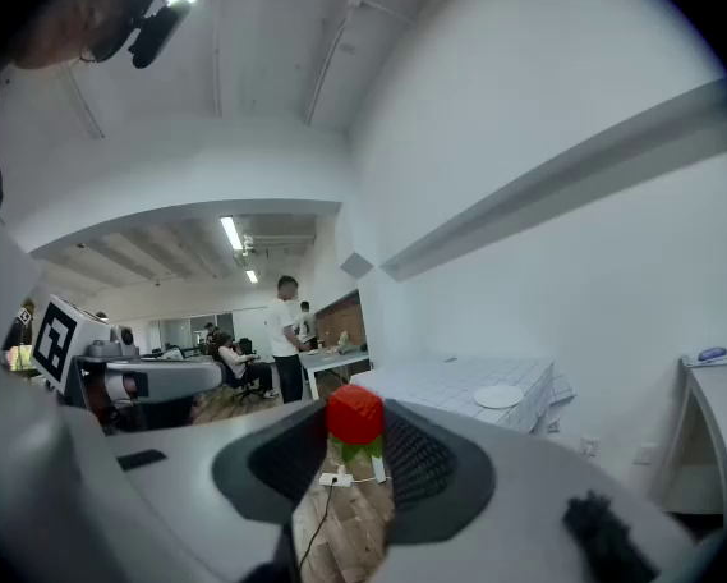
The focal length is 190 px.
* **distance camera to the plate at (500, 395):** 0.48 meters
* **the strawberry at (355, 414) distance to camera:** 0.09 meters
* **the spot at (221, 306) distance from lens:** 5.79 meters
